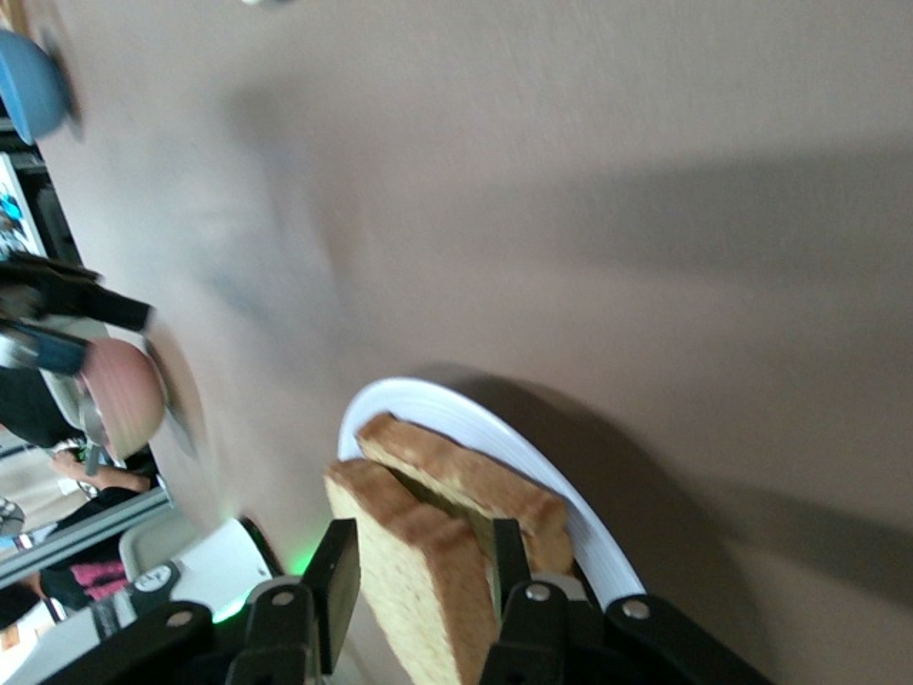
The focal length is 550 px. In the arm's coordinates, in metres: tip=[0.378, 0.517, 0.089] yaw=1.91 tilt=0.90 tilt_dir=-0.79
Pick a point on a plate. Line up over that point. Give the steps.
Plate: pixel (422, 403)
Spot straight below the gripper: (542, 466)
Error right in the picture ≈ -0.067 m
Error up in the picture ≈ -0.004 m
Picture right, in the arm's axes = (cos(yaw), sin(yaw)) = (cos(1.91), sin(1.91)) = (-0.333, 0.943)
Picture up, in the arm's axes = (-sin(yaw), cos(yaw)) = (-0.943, -0.333)
Move = error right × picture right + error up × picture up = -0.067 × (-0.333, 0.943) + (-0.004) × (-0.943, -0.333) = (0.026, -0.062) m
New position = tip + move = (0.378, 0.517) + (0.026, -0.062) = (0.404, 0.455) m
Distance to move = √(0.026² + (-0.062)²) = 0.067 m
Lined up to begin with (within 0.02 m)? 0.067 ≥ 0.02, so no
